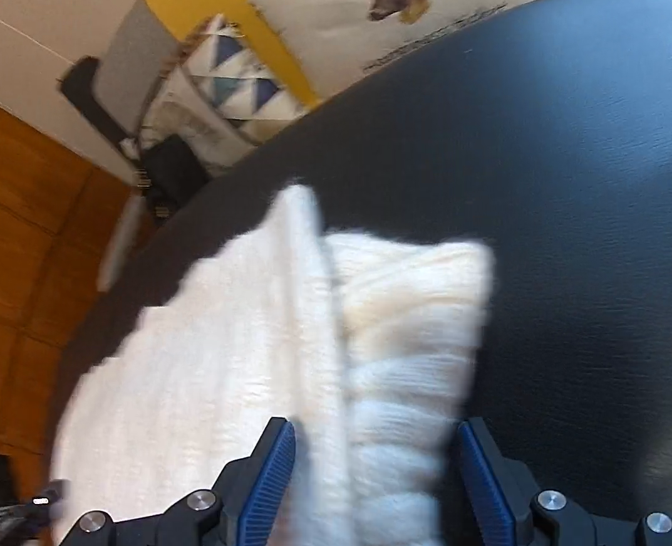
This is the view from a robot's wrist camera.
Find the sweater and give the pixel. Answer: <396, 449>
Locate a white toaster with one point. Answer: White toaster not visible.
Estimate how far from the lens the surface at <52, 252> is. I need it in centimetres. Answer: Approximately 119.3cm.
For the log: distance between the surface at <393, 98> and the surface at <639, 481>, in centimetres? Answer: Approximately 24.7cm.
